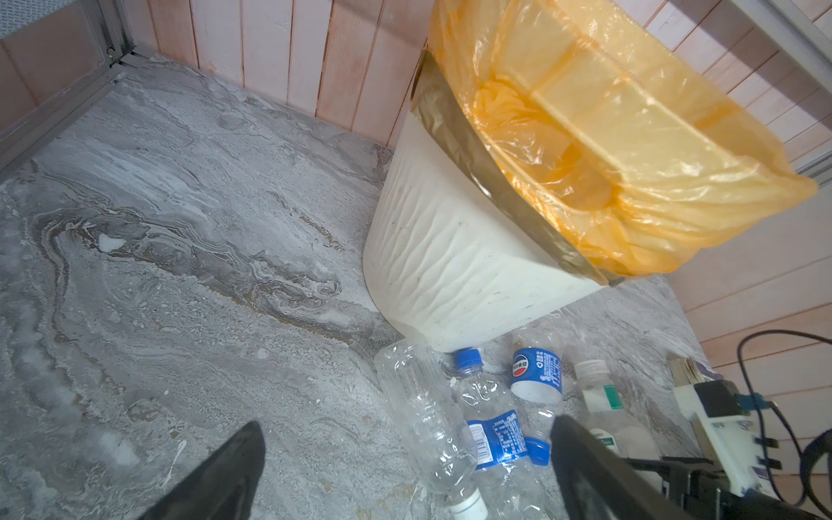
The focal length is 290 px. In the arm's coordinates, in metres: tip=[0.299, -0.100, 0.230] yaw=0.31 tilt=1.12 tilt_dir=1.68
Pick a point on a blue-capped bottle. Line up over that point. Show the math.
Blue-capped bottle: at (504, 475)
Where the gripper would land: (312, 472)
Offset right in the picture ≈ 0.176 m
Offset up in the picture ≈ -0.004 m
Picture right, in the arm's axes = (cos(yaw), sin(yaw)) = (cos(0.31), sin(0.31)) = (0.952, 0.305)
Picture up, in the arm's axes = (-sin(yaw), cos(yaw)) = (-0.305, 0.952)
Move = offset right · picture right + offset up · picture up = 0.176 · (0.952, 0.305) + (-0.004) · (-0.305, 0.952) = (0.169, 0.050) m
Target = tip + move = (0.299, -0.100) + (0.169, 0.050) = (0.468, -0.050) m
Distance to move = √(0.169² + 0.050²) = 0.176 m
Already lined up (within 0.02 m)? 0.176 ≥ 0.02, so no
